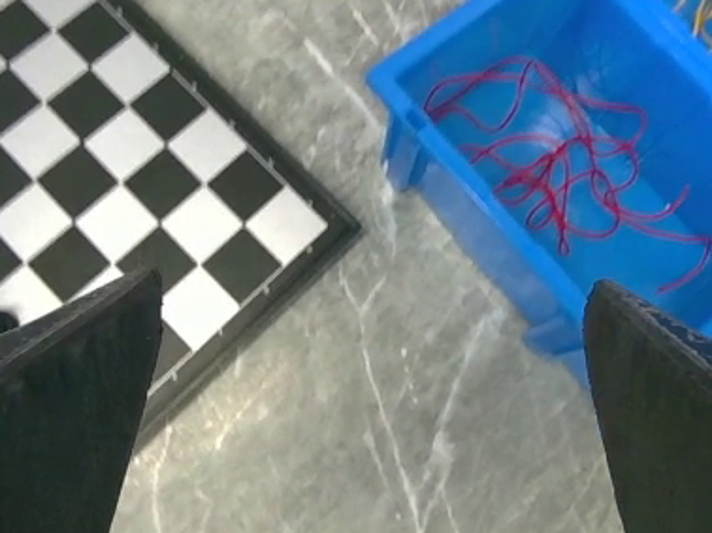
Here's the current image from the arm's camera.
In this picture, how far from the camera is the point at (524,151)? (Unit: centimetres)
48.6 cm
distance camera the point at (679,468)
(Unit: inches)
3.8 in
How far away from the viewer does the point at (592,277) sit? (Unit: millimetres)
474 mm
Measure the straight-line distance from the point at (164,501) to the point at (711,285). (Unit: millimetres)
361 mm
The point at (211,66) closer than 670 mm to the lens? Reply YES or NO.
YES
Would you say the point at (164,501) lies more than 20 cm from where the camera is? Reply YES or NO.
YES
